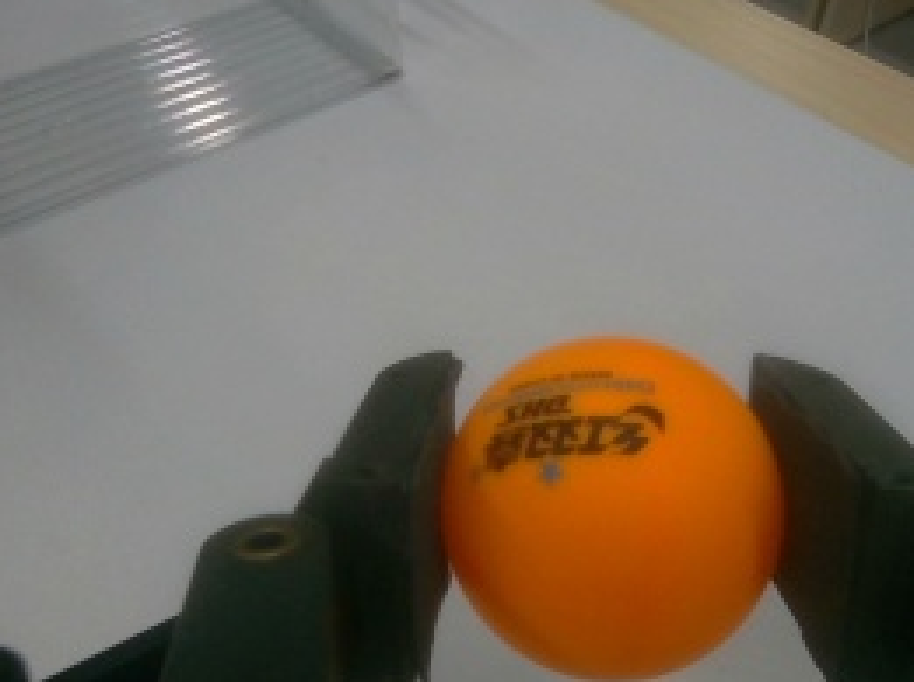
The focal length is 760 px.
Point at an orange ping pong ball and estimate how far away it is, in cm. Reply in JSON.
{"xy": [611, 505], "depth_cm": 7.0}
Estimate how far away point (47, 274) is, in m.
0.236
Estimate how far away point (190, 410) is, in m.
0.204
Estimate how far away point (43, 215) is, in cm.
25.2
